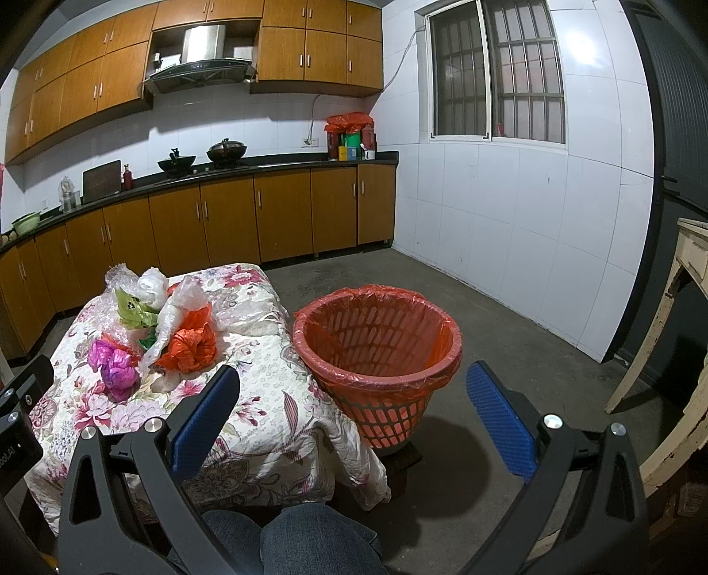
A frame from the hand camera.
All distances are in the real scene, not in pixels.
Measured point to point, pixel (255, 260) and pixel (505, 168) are 1.8 m apart.
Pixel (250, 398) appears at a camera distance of 0.3 m.
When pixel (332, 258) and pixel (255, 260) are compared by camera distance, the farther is pixel (332, 258).
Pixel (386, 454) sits 0.5 m from the camera.
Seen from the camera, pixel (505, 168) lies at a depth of 1.3 m.
